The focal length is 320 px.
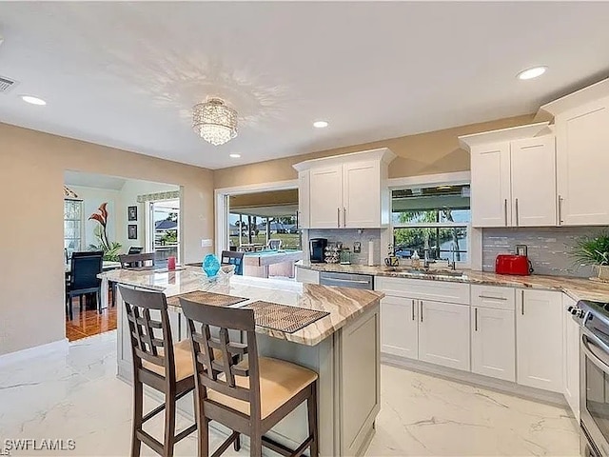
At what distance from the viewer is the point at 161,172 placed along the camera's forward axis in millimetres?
4922

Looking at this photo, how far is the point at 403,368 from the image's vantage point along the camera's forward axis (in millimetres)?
3193

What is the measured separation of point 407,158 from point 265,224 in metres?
5.09

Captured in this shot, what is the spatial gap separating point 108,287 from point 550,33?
663 cm

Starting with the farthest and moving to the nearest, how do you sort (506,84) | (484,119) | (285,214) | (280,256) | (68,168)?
1. (285,214)
2. (280,256)
3. (68,168)
4. (484,119)
5. (506,84)

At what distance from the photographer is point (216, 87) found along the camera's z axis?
2.49 meters

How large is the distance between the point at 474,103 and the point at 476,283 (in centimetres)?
162

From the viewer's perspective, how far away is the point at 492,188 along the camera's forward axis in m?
3.04

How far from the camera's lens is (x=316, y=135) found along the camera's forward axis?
3.83 m

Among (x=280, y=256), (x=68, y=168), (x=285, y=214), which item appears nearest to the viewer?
(x=68, y=168)

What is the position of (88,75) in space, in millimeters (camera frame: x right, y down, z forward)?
(-1571, -1113, 2303)

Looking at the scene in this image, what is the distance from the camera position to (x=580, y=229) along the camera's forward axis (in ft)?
9.44

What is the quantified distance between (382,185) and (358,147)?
2.48 feet

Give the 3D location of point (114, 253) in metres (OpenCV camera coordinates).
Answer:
(-4.56, 0.61, 7.58)

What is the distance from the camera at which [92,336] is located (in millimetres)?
4195

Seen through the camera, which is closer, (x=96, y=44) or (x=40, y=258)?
(x=96, y=44)

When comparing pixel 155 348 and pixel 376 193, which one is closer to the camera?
pixel 155 348

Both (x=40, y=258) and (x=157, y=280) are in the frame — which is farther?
(x=40, y=258)

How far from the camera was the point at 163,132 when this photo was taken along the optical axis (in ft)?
12.0

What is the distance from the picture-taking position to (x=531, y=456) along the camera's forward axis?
6.40 feet

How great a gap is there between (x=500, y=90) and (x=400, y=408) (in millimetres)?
2694

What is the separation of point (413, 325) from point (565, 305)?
122 centimetres

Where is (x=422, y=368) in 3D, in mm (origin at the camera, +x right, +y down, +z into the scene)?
(1158, 1383, 3111)
